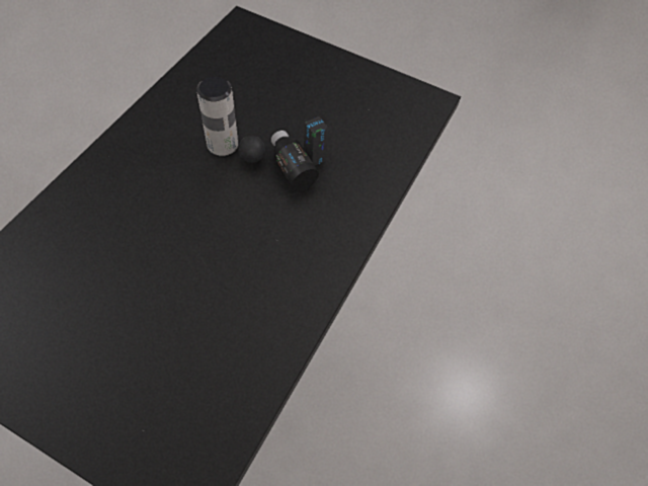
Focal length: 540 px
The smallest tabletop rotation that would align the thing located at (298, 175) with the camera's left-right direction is 62°.
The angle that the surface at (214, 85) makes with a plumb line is 90°.
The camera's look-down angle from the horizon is 59°.
